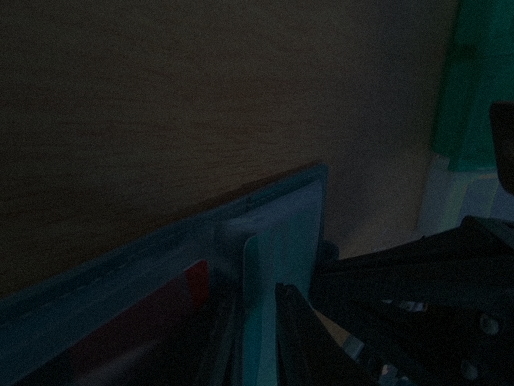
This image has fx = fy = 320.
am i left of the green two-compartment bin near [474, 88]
yes
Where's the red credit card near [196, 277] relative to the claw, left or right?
left
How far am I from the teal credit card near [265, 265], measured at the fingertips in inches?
roughly 0.5 in
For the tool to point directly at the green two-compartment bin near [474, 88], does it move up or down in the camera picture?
up
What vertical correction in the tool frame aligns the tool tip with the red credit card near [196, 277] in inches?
0.6 in up
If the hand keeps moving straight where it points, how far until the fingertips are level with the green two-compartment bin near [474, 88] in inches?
roughly 10.0 in
